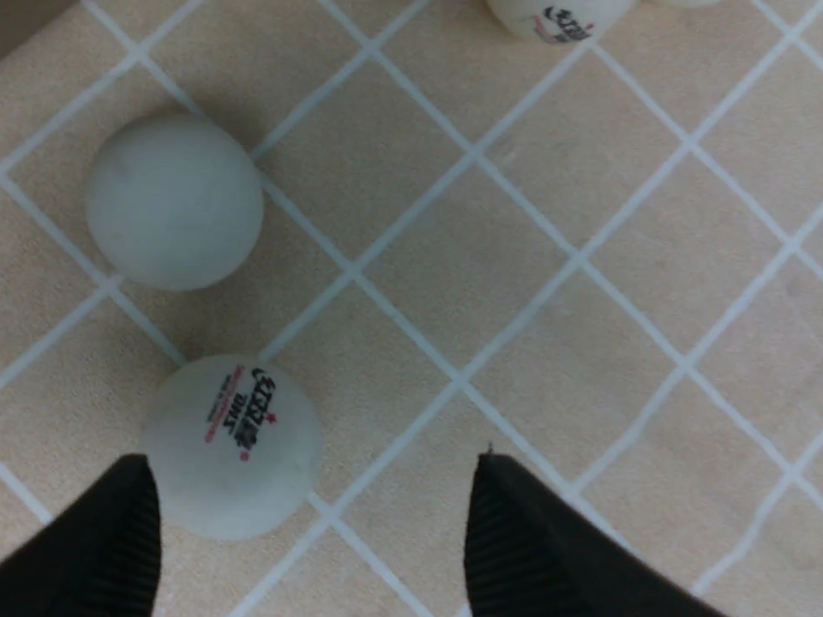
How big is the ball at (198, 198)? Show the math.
True span ≈ 3.7 cm
Edge pixels: (87, 218), (261, 188)
Span in pixels = √((261 - 87)² + (218 - 188)²) = 177 px
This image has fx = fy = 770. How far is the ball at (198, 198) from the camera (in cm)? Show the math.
Distance = focal length · true span / span in pixels = 770 · 3.7 / 177 = 16.1 cm
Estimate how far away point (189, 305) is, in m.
0.187
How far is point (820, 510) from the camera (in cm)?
20.0
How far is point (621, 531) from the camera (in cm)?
19.2
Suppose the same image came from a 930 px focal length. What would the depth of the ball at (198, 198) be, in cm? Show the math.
Distance = focal length · true span / span in pixels = 930 · 3.7 / 177 = 19.4 cm
